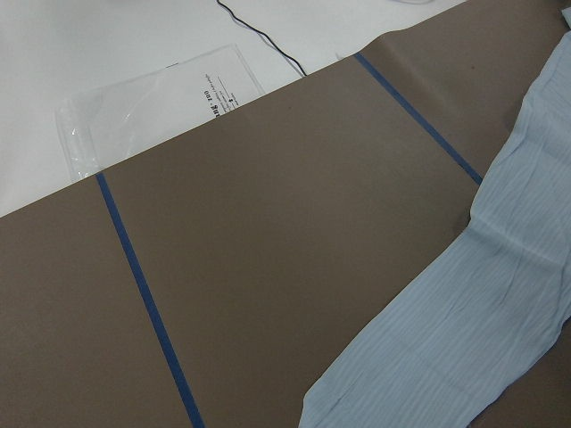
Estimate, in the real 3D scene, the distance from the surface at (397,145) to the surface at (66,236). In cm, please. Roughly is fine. 42cm
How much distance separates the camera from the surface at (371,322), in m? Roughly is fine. 0.43m
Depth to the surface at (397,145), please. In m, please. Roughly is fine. 0.53m
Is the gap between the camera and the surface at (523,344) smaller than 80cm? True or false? True
